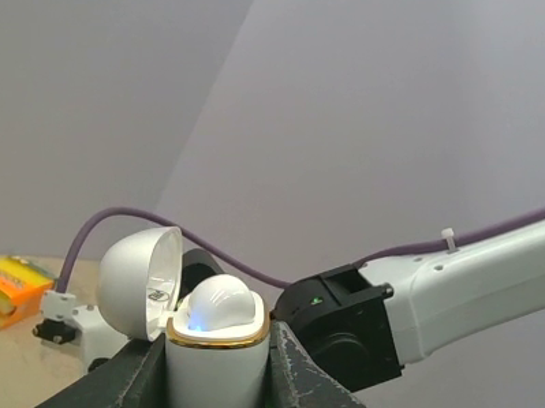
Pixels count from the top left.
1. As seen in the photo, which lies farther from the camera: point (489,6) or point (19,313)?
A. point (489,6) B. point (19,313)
A
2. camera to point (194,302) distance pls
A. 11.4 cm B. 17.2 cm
A
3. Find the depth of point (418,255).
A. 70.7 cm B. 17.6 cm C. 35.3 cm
C
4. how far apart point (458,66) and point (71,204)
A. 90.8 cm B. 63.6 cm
B
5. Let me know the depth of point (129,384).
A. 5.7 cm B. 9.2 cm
B
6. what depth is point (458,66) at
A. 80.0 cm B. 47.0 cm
A
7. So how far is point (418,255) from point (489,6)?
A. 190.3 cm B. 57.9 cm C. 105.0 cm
B
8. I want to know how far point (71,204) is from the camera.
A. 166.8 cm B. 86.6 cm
B
